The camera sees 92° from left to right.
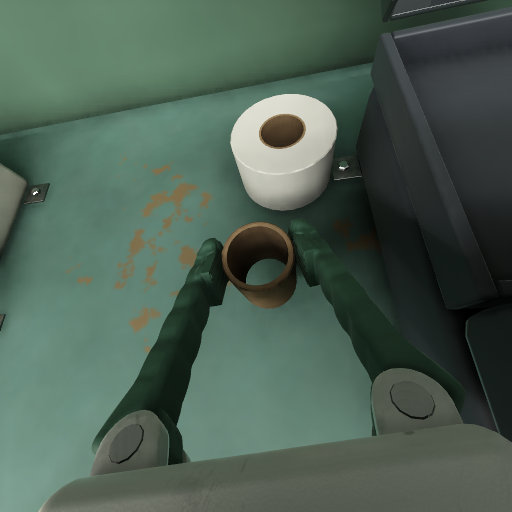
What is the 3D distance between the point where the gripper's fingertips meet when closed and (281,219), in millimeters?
99

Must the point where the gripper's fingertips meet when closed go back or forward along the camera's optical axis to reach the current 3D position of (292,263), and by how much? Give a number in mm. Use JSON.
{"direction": "back", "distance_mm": 27}

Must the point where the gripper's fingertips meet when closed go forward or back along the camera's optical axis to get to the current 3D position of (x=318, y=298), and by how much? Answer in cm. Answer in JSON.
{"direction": "forward", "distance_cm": 5.2}

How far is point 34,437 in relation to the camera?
0.225 meters

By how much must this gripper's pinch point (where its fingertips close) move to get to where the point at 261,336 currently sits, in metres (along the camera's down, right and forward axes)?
(0.077, 0.003, 0.048)

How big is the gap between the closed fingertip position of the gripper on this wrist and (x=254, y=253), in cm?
2.4

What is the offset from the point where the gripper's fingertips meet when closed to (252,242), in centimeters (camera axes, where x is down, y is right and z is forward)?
(-0.6, -0.4, 0.7)

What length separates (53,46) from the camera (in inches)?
12.16

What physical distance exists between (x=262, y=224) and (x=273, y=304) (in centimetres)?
6.3

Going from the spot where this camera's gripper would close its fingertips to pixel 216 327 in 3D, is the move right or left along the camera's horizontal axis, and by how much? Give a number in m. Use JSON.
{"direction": "left", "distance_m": 0.039}

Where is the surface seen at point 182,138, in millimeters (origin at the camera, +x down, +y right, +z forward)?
(-160, -100, 336)

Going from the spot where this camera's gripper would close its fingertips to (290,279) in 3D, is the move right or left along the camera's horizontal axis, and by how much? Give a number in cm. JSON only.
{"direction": "right", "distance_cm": 2.1}

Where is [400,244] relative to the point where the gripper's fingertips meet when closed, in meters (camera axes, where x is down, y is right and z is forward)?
(-0.004, 0.106, 0.007)

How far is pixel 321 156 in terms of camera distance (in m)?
0.213

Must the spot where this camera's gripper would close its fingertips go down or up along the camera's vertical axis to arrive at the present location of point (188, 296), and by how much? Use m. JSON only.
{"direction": "down", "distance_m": 0.025}

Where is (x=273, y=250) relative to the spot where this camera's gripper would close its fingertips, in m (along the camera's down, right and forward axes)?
(0.000, 0.012, 0.020)

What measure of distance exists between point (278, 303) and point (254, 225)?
6.4 cm

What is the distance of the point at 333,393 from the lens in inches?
7.84

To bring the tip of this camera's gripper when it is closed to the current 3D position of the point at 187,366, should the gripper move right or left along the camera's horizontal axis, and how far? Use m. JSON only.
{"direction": "left", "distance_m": 0.032}

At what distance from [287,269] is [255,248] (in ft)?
0.169
